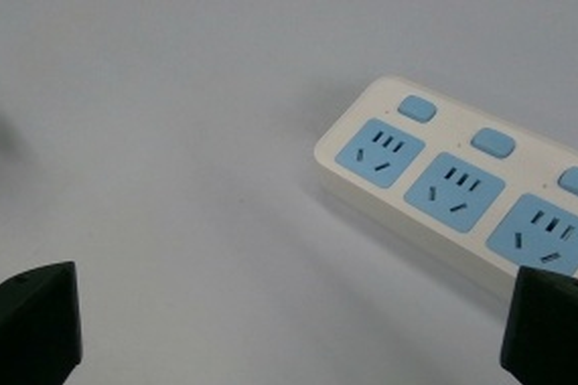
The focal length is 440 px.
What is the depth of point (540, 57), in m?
0.258
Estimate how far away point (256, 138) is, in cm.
28.9
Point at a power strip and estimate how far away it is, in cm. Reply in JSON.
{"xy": [503, 201], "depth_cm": 19.9}
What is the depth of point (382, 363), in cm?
20.9
